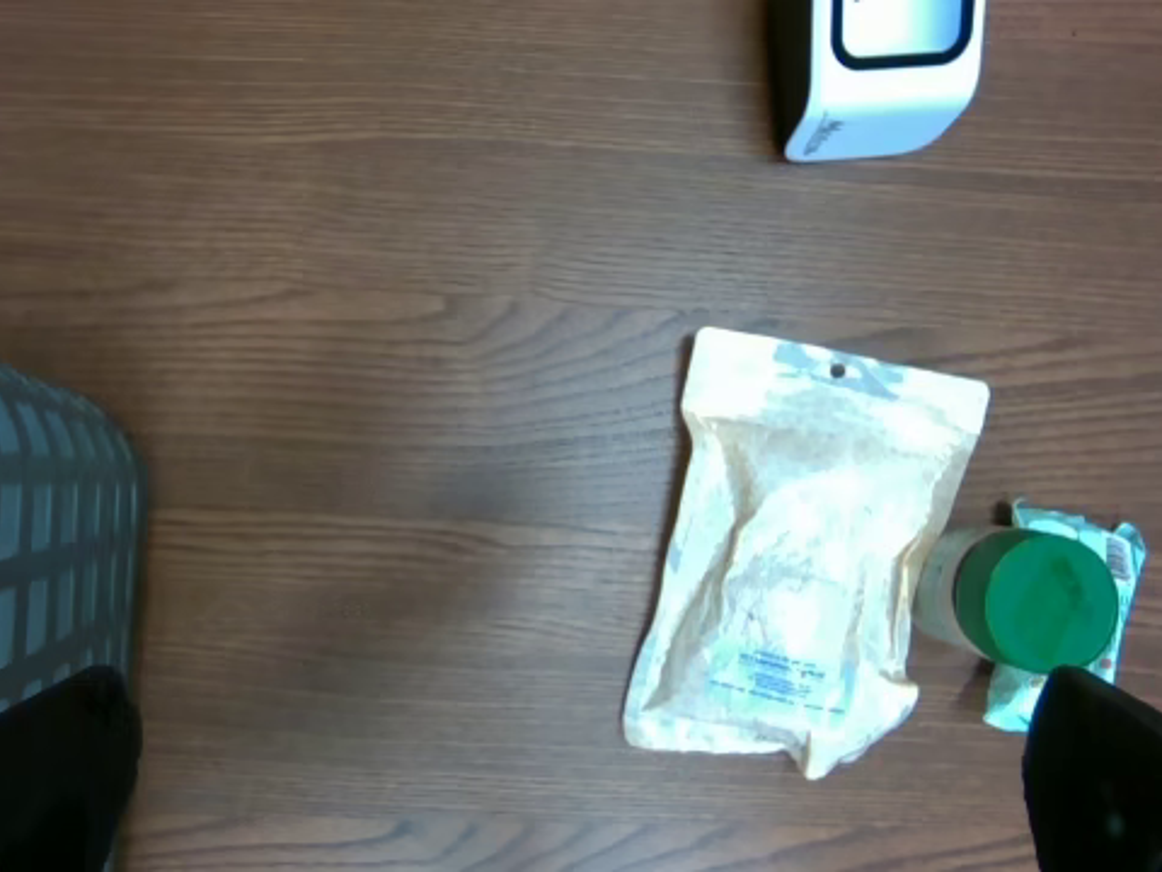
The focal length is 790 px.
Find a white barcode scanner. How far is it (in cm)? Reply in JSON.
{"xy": [877, 59], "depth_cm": 38.5}
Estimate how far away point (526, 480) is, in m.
0.431
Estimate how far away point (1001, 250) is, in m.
0.454
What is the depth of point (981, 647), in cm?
37.1
